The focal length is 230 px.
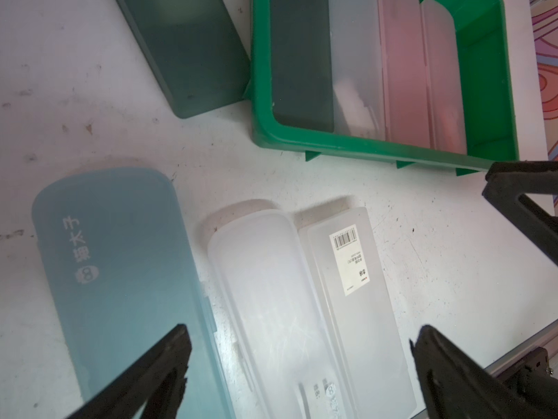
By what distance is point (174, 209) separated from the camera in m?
0.171

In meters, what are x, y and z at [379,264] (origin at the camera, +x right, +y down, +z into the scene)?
(0.103, 0.052, 0.230)

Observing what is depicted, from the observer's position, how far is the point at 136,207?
16.2cm

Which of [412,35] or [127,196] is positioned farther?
[412,35]

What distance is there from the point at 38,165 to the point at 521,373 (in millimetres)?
633

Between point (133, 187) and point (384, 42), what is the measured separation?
28.5cm

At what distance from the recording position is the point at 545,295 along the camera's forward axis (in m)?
0.420

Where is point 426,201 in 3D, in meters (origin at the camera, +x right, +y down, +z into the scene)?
(0.200, -0.010, 0.297)

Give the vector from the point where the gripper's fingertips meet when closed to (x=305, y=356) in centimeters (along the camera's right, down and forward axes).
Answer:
(1.5, 7.1, 10.9)

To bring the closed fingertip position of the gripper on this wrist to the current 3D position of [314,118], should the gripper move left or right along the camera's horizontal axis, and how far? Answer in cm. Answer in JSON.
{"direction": "right", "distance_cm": 2.3}

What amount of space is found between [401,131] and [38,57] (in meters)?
0.308

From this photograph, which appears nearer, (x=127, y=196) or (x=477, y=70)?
(x=127, y=196)

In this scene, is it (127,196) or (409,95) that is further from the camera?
(409,95)

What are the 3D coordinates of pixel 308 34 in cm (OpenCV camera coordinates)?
(2.8, -14.9, 20.8)

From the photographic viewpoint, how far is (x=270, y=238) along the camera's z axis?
0.201 m

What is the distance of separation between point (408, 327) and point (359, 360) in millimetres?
98

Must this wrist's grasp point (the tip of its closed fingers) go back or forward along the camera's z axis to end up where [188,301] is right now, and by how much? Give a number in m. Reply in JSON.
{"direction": "forward", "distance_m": 0.075}

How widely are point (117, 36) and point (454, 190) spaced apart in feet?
1.358

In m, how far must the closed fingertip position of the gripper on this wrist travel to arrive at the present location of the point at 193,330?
0.106

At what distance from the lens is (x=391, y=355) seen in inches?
9.05

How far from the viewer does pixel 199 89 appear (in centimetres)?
17.3

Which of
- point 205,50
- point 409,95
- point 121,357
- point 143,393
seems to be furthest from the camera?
point 409,95

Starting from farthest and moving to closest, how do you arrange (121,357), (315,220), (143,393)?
(315,220) → (121,357) → (143,393)

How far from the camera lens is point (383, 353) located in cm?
22.6

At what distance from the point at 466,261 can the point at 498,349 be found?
0.156m

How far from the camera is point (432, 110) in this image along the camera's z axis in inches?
11.09

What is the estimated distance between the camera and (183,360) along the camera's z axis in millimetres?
97
